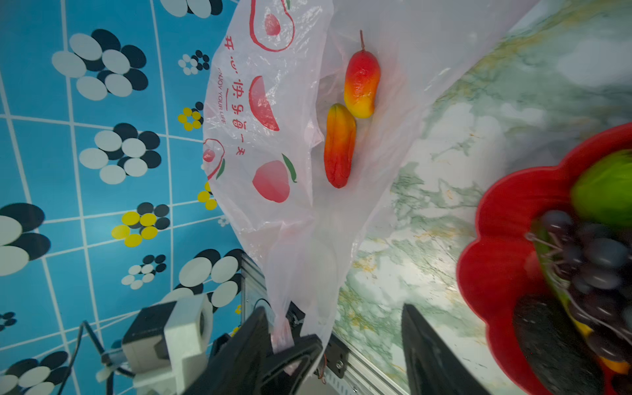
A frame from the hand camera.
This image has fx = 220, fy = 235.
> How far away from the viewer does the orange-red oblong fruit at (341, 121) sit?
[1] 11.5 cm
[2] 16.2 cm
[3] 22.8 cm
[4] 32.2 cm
[4]
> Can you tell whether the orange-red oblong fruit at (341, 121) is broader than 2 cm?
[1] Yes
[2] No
[1]
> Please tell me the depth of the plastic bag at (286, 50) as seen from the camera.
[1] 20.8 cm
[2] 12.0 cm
[1]
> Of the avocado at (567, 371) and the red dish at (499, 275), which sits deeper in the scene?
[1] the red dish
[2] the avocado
[1]
